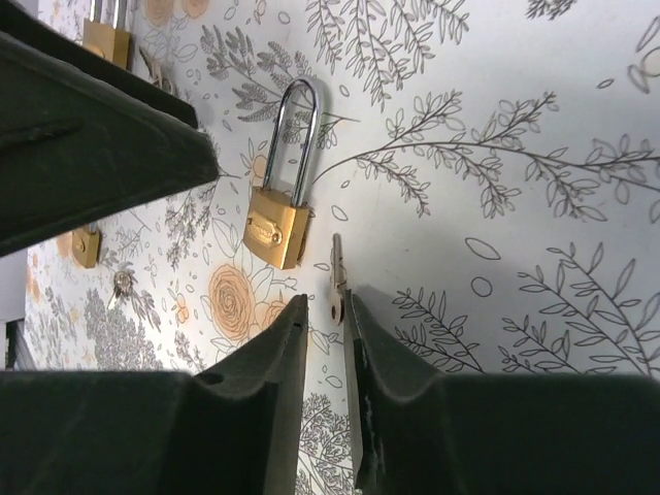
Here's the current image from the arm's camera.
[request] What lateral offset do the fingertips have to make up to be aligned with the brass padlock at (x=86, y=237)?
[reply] It comes to 0.190 meters to the left.
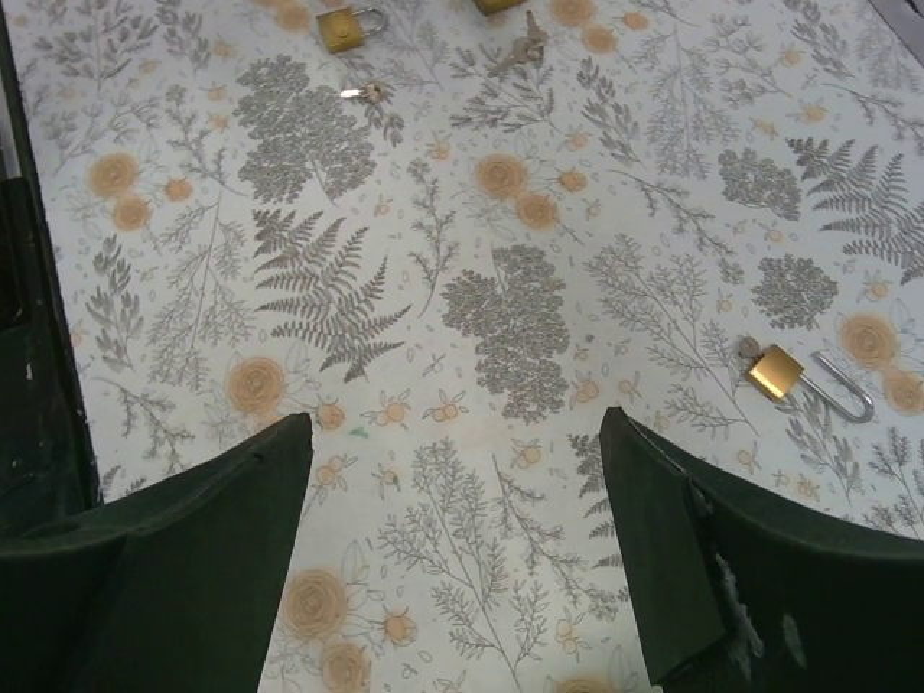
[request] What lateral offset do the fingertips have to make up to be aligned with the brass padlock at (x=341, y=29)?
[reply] It comes to 0.101 meters to the left.
